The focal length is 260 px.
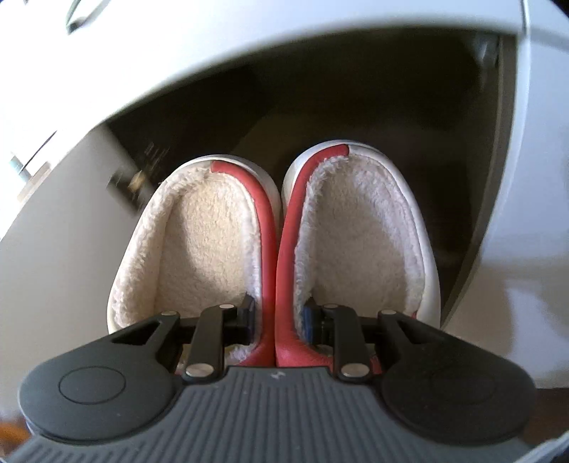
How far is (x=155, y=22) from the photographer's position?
10.5cm

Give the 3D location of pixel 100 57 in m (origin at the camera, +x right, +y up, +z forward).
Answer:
(-0.135, 0.133, 0.137)

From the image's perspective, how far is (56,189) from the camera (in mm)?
229

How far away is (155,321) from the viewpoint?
82 mm

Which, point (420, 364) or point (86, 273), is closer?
point (420, 364)

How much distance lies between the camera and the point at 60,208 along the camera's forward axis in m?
0.24

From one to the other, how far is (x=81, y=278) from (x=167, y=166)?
0.660 feet

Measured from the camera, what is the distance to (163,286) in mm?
145

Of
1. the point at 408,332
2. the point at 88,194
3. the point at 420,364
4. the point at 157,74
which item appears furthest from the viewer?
the point at 88,194

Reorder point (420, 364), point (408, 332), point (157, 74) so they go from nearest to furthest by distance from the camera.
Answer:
point (420, 364) < point (408, 332) < point (157, 74)

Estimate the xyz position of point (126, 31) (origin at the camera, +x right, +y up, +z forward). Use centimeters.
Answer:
(-9.6, 12.8, 11.3)

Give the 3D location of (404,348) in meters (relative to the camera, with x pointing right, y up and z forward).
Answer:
(0.036, -0.033, 0.062)

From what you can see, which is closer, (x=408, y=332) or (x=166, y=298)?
(x=408, y=332)

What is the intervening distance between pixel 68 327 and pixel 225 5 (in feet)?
1.22

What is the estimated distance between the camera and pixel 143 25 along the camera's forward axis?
108 millimetres

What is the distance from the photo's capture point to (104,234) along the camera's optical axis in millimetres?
292

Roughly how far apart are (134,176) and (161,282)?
0.783 feet

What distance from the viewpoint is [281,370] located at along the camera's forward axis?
5.8 cm

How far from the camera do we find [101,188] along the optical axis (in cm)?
28.1

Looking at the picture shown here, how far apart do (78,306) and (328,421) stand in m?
0.35

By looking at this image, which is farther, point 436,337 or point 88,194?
point 88,194

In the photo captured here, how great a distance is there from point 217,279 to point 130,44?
16.3 centimetres

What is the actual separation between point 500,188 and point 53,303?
431mm
